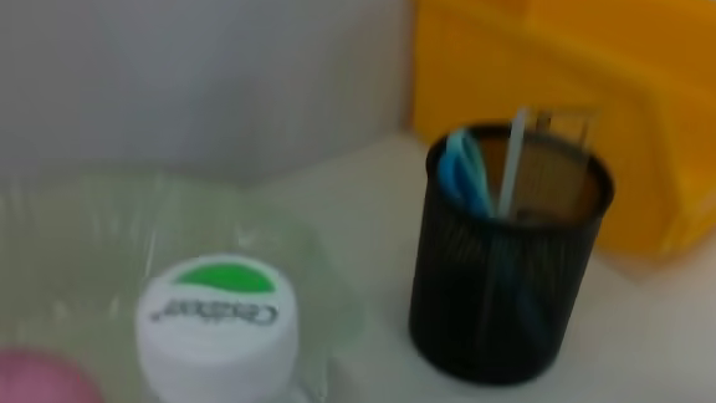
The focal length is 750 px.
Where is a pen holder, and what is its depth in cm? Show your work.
Position in the image: (495, 280)
Edge pixels: (419, 248), (585, 266)
Span in pixels = √((585 - 419)² + (266 - 248)²) = 167 px
Real span ≈ 7.2 cm
Depth = focal length × real span / span in pixels = 750 × 7.2 / 167 = 32.3 cm
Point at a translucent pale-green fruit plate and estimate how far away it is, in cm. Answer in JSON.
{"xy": [83, 241], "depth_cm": 37.8}
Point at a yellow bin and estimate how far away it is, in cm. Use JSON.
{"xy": [697, 149], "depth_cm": 48.6}
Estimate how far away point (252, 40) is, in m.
0.413
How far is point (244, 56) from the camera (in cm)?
41.5
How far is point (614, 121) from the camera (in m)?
0.394
